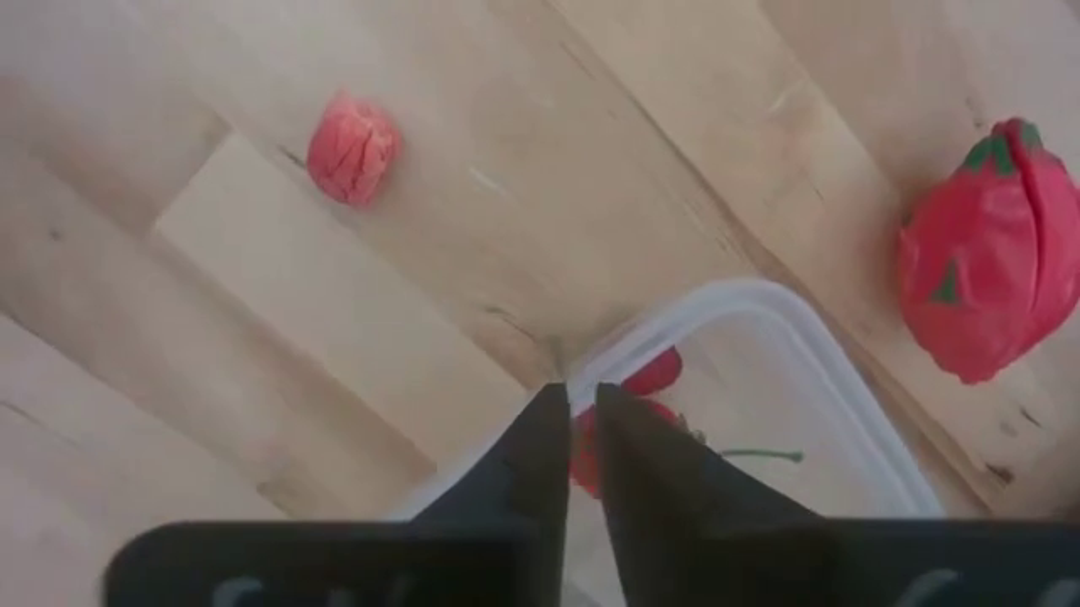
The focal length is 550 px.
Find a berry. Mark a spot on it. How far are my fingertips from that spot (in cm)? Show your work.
Where the fingertips would meet: pixel (589, 401), depth ≈ 10.9 cm
Berry: pixel (353, 150), depth ≈ 15.0 cm
Ahead = object depth - fingertip depth = 15.0 - 10.9 = 4.1 cm
Right of the fingertips ≈ -6.1 cm
Down from the fingertips ≈ -6.1 cm
Straight-line distance = √(ahead² + right² + down²) = √(4.1² + (-6.1)² + (-6.1)²) = 9.6 cm
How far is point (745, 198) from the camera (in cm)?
18.2
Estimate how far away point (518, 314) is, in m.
0.184
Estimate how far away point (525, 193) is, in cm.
17.4
